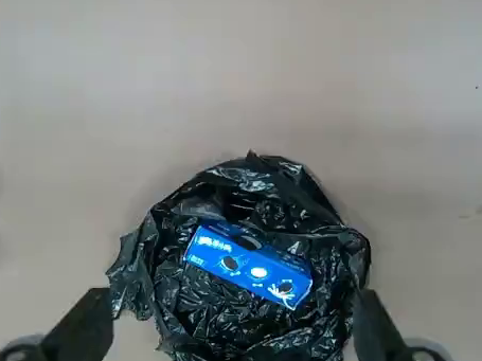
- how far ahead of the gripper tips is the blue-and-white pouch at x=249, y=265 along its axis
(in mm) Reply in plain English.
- About 392 mm along the axis.
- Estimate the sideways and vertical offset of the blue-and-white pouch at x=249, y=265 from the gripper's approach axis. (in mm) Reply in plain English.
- The gripper should go 9 mm left and 140 mm down.
